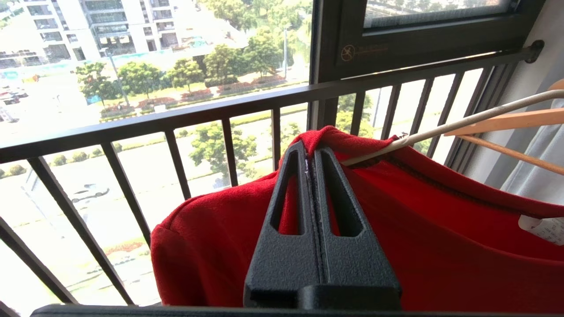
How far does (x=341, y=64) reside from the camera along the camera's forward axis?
649mm

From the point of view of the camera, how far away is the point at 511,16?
756 millimetres
